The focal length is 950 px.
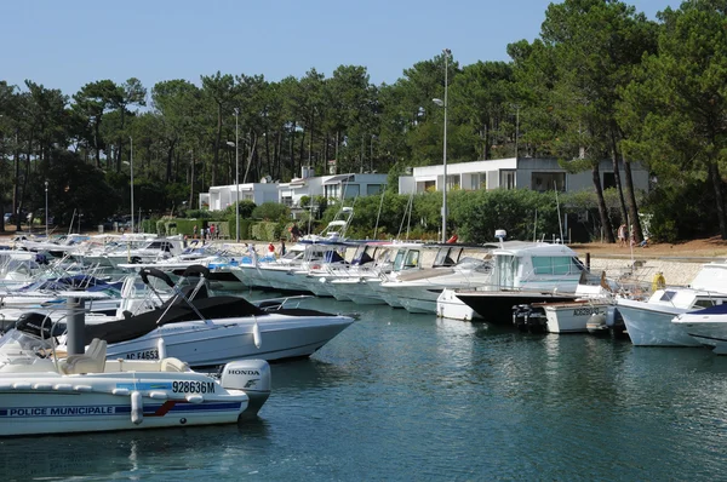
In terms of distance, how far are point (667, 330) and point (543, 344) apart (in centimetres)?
375

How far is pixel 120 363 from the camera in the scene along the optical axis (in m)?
18.4

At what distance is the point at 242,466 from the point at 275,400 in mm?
4901

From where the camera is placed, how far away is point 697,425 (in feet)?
62.3

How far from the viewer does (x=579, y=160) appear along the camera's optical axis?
55.1m

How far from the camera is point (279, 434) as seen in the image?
1805cm

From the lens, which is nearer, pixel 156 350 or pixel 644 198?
pixel 156 350

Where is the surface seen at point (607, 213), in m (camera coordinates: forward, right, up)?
(57.16, 14.64, 1.64)

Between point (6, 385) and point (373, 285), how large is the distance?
80.4ft

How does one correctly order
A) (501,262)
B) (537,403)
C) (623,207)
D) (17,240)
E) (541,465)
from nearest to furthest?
(541,465), (537,403), (501,262), (623,207), (17,240)

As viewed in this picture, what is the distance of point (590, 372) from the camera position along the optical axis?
2462 centimetres

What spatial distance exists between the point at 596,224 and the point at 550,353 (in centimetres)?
3433

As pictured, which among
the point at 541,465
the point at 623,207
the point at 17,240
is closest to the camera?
the point at 541,465

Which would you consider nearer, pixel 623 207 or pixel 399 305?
pixel 399 305

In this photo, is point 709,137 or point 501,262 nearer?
point 501,262

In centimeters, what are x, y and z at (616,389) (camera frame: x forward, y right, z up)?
(2252, 597, -351)

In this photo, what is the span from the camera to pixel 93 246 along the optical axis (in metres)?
70.3

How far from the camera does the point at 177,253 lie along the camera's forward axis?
6047 cm

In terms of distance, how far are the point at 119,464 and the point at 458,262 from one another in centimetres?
2419

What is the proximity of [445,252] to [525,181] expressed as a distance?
27.6 meters

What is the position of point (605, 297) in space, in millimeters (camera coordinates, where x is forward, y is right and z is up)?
(31312, 7943, -1851)

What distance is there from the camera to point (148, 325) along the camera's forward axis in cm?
2228

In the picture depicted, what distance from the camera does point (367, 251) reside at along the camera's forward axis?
51906mm
